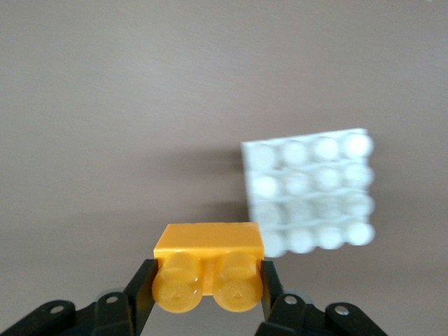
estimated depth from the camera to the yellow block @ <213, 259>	15 centimeters
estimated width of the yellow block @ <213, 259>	5 centimeters
